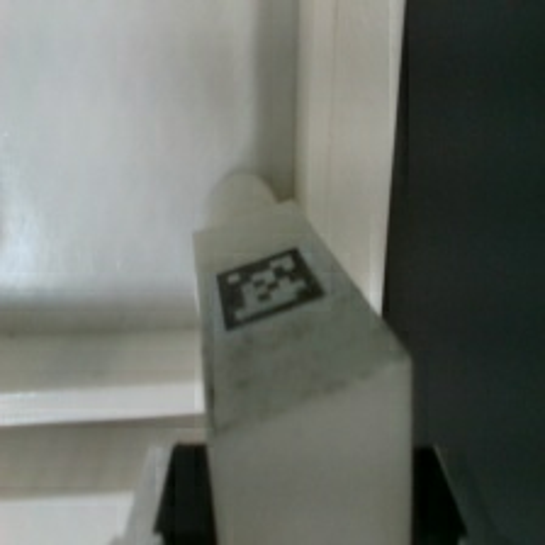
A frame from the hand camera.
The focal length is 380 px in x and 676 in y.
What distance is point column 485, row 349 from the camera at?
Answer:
roughly 6.8 in
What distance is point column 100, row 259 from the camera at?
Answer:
roughly 5.4 in
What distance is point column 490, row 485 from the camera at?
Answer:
roughly 7.3 in
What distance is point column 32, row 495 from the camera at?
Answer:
roughly 5.1 in
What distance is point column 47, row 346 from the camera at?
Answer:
roughly 5.2 in
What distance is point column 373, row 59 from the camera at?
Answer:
roughly 4.5 in
